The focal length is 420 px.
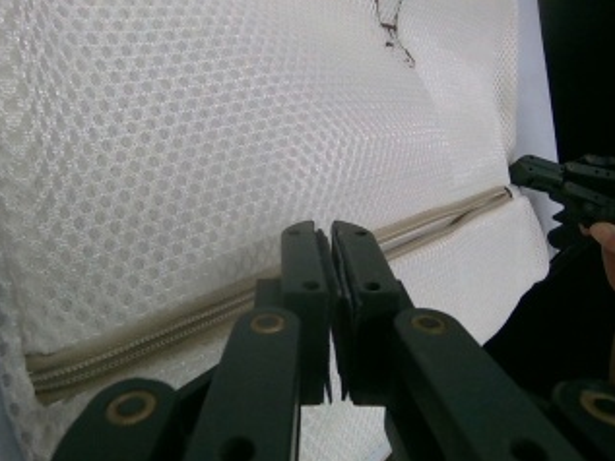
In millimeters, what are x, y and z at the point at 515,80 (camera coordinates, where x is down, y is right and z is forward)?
(-126, 173, 361)

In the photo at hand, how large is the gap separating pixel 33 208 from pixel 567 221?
0.421 m

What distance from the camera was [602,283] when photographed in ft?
1.501

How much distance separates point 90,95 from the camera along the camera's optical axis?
9.8 cm

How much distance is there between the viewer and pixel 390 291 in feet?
0.261

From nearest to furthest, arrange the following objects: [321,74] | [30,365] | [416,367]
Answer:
[416,367], [30,365], [321,74]

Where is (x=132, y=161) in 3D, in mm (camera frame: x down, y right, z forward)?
(-18, -45, 105)

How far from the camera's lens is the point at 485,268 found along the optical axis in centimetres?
28.8

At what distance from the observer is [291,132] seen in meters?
0.148

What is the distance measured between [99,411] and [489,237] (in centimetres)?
28.8

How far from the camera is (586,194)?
0.361 metres

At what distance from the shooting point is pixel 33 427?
0.087m

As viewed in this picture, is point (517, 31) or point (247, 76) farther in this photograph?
point (517, 31)

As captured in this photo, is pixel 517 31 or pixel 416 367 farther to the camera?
pixel 517 31

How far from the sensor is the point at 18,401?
3.34 inches

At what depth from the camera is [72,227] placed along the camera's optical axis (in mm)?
93

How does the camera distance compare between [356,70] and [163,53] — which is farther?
[356,70]

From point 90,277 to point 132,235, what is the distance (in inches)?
0.58

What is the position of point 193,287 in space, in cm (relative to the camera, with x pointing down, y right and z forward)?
(1.6, -3.2, 11.6)

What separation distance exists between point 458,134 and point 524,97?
0.186 meters

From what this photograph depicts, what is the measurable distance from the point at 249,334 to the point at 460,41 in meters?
0.286

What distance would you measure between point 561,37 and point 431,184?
1.484ft

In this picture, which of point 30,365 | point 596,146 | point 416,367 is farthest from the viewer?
point 596,146
